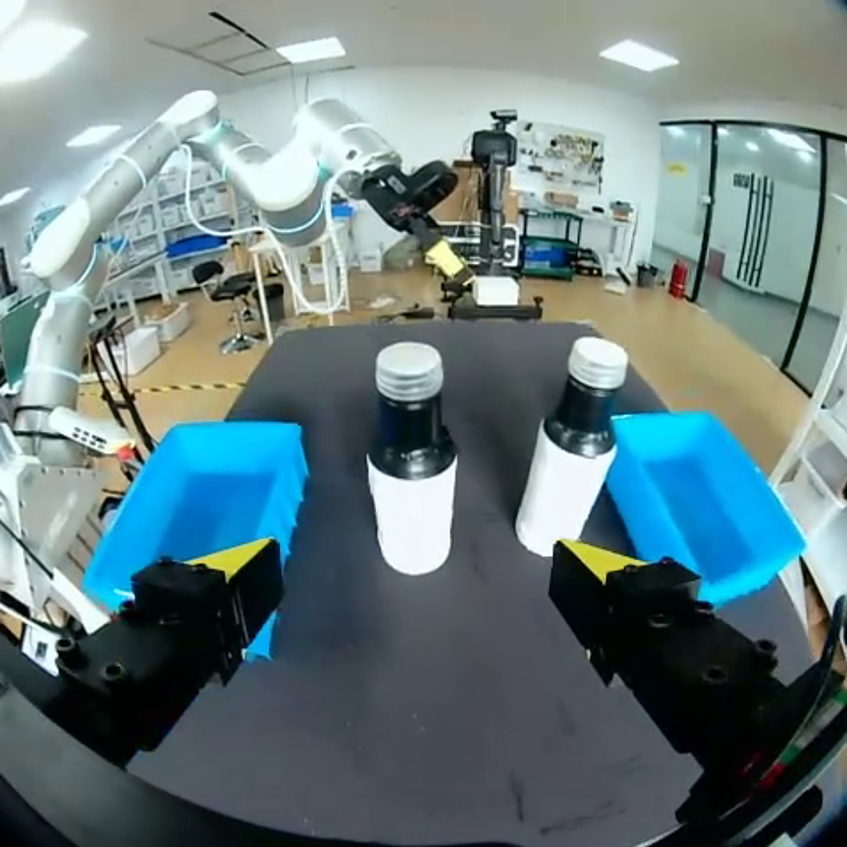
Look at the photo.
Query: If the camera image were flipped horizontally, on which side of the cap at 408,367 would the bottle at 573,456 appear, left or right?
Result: Left.
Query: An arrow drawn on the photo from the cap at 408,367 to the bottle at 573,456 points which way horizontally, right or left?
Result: Right.
